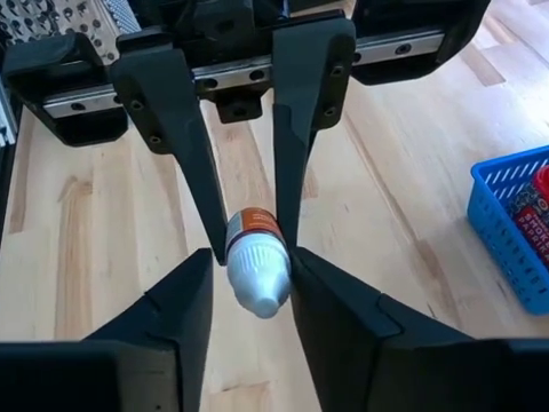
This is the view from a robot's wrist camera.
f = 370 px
**Question:** The blue tray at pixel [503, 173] within 20 centimeters of the fingers' ends?
**Answer:** No

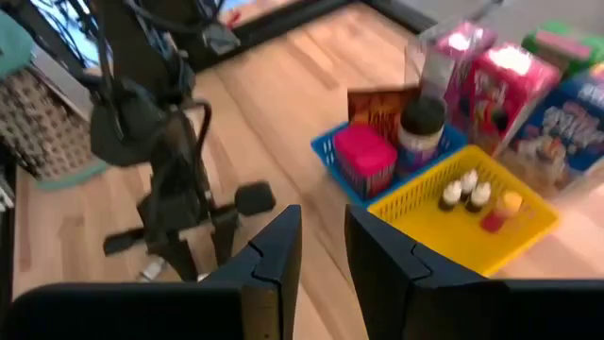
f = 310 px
**Question:** The raisin bran box at pixel [552, 154] within 14 centimeters of the fingers' ends?
**Answer:** No

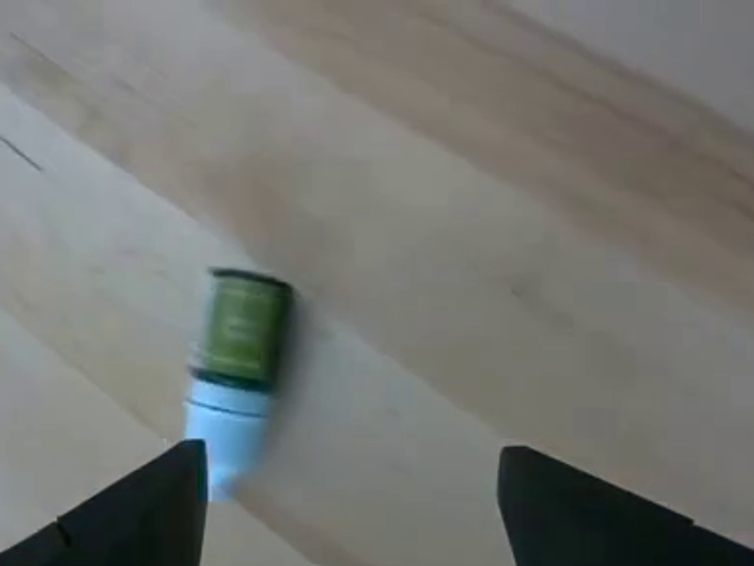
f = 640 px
**Question:** The small bottle within 2 centimeters of the fingers' ends?
**Answer:** No

